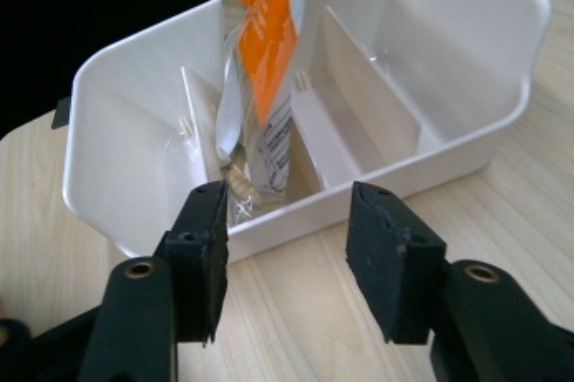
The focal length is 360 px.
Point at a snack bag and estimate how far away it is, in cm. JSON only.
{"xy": [262, 5], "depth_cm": 14.3}
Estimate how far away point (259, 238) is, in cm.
19.9
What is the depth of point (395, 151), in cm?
21.2
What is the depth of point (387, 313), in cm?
7.9
